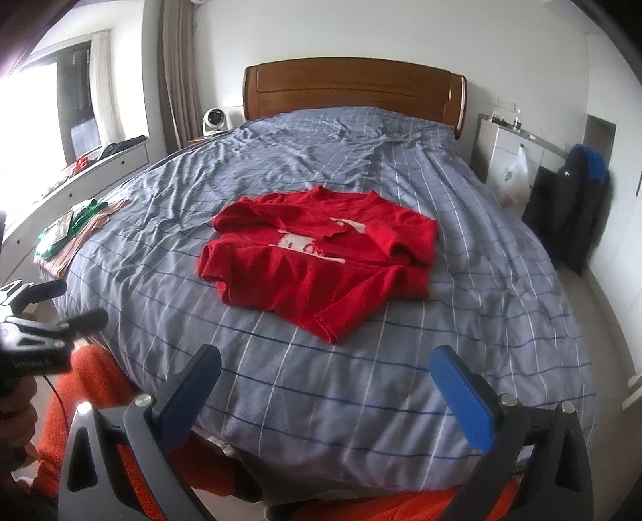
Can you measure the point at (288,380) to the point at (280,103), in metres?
Around 2.058 metres, point to point.

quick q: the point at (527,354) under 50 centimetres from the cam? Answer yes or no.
Yes.

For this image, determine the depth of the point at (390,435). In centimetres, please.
Looks like 21.0 centimetres.

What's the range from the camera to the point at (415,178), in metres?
It's roughly 0.699 metres from the lens.

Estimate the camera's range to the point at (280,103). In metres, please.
Close to 1.635 metres.

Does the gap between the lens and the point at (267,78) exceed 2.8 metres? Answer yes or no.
No.

